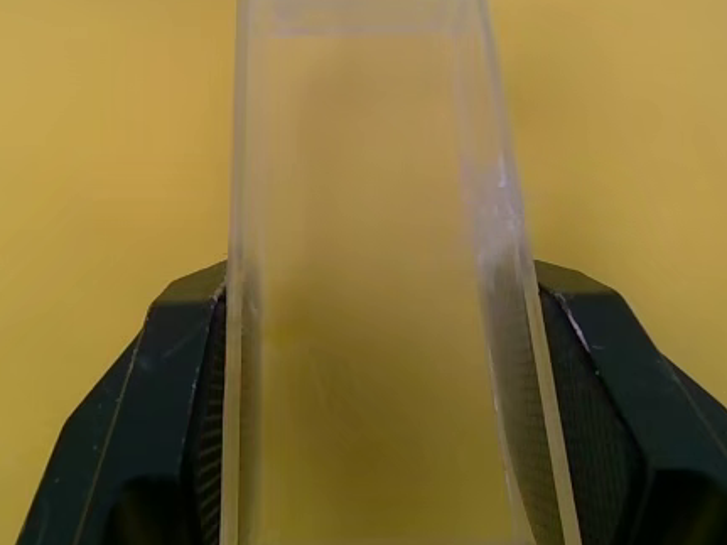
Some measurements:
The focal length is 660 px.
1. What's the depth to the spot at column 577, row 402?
7.5 centimeters
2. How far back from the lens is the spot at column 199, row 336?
7.2 centimeters
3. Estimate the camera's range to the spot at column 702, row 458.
6.4 centimeters
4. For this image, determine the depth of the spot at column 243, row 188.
9.0 centimeters
